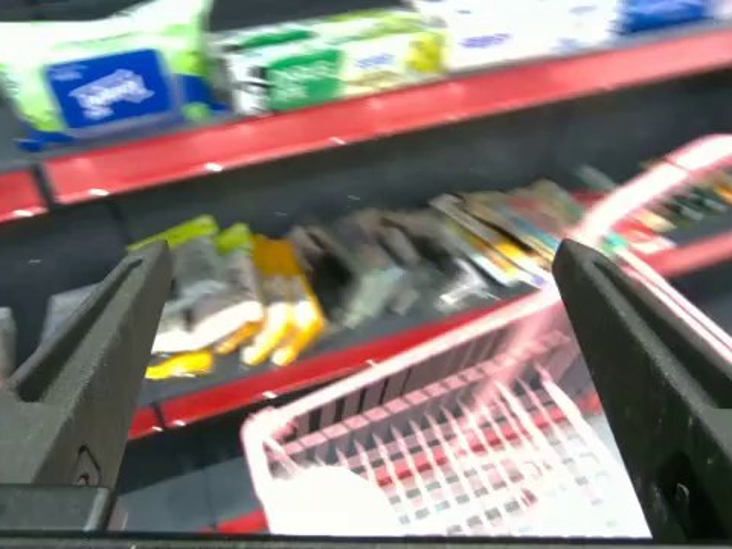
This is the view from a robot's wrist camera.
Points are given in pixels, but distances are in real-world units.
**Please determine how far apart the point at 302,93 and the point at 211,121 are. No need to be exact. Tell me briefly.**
Roughly 9 cm.

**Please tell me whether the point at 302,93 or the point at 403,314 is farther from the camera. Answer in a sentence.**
The point at 403,314 is the more distant one.

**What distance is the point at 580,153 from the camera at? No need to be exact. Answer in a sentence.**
I'd estimate 107 cm.

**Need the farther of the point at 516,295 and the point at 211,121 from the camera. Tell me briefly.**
The point at 516,295, I'd say.

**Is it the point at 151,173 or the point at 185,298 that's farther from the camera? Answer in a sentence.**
That would be the point at 185,298.

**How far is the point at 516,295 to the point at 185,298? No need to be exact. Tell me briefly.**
Estimated: 54 cm.

